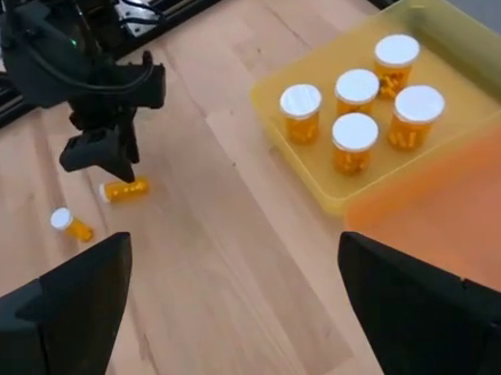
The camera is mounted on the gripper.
fingertips—the cap located at (355, 130) distance?
Answer: Around 322 millimetres.
Say whether the arm needs to shift left or right to align with the bottle located at (117, 191).
Answer: Left.
how far forward must the claw go to be level with the bottle located at (117, 191)
Answer: Around 364 millimetres.
